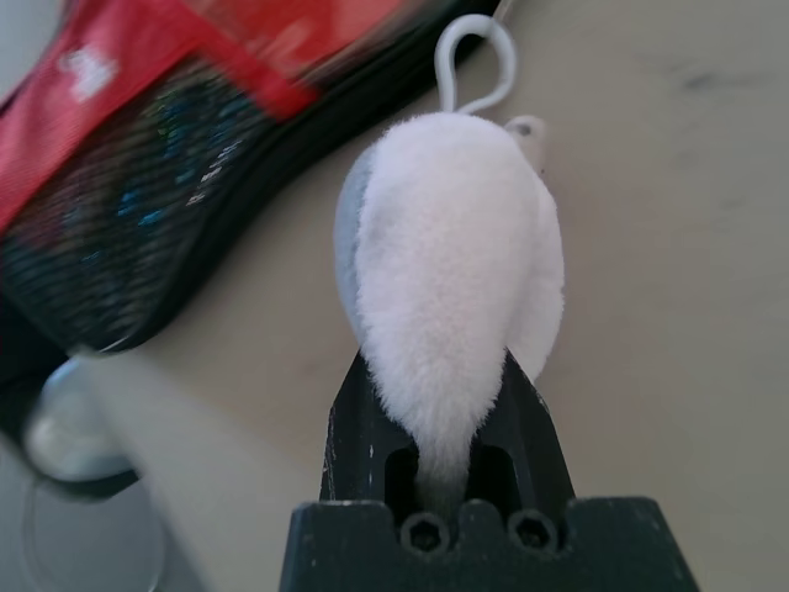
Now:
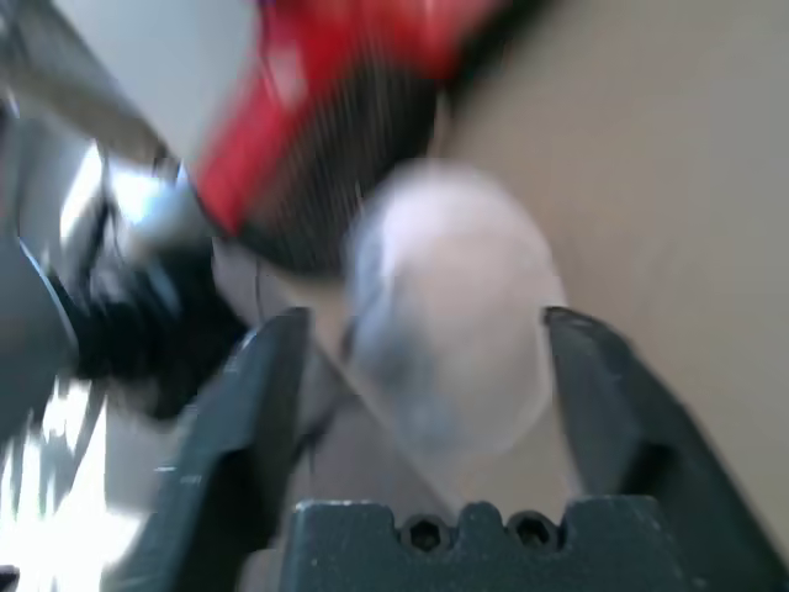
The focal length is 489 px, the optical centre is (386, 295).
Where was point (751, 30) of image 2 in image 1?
[623, 190]
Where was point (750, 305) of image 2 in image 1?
[585, 482]
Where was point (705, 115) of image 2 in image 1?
[571, 269]
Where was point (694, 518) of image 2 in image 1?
on the gripper
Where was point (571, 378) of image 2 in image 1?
on the gripper
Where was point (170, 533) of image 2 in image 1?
on the gripper
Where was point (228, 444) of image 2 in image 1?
on the gripper
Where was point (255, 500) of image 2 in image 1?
on the gripper
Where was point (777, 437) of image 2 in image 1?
out of view
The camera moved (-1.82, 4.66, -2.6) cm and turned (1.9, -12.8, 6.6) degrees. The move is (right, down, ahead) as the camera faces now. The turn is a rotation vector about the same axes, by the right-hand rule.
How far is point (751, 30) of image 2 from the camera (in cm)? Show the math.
Same point in image 1: (623, 190)
Lens distortion: small
With the camera's turn undone = (623, 190) rotated by (-1.9, 12.8, -6.6) degrees = (758, 156)
Parallax in y = 156 - 30 = 126 px
Pixels from centre = 156 - 295 = -139 px
Depth = (focal length * move down - pixels from centre * move ahead) / parallax = (489 * 4.66 - (-139) * (-2.6)) / 126 = (2278.74 - 361.4) / 126 = 1917.34 / 126 = 15.2 cm
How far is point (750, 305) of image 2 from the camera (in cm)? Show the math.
Same point in image 1: (585, 482)
Lens distortion: small
With the camera's turn undone = (585, 482) rotated by (-1.9, 12.8, -6.6) degrees = (757, 493)
Parallax in y = 493 - 305 = 188 px
Pixels from centre = 493 - 295 = 198 px
Depth = (focal length * move down - pixels from centre * move ahead) / parallax = (489 * 4.66 - 198 * (-2.6)) / 188 = (2278.74 - (-514.8)) / 188 = 2793.54 / 188 = 14.9 cm
